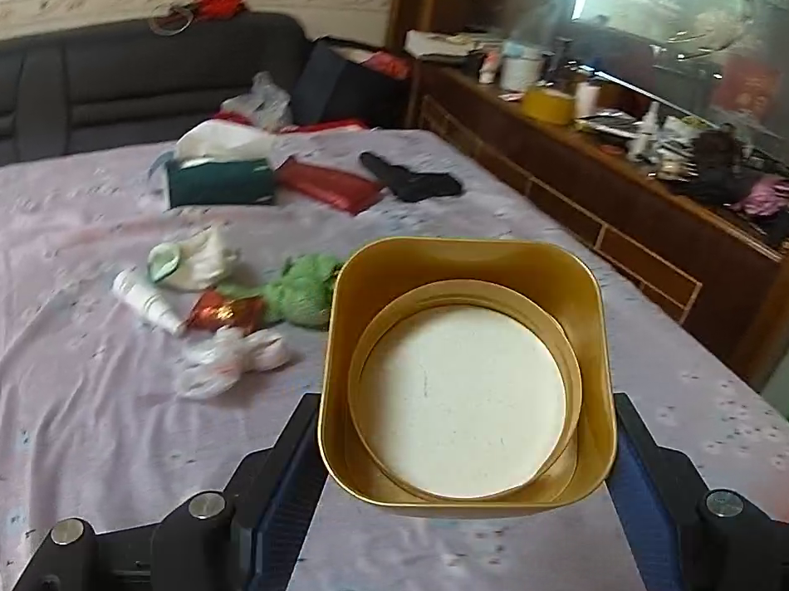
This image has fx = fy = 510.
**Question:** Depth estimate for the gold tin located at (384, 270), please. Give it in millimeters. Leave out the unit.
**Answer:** 117

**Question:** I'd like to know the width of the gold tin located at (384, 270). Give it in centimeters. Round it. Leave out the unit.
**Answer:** 6

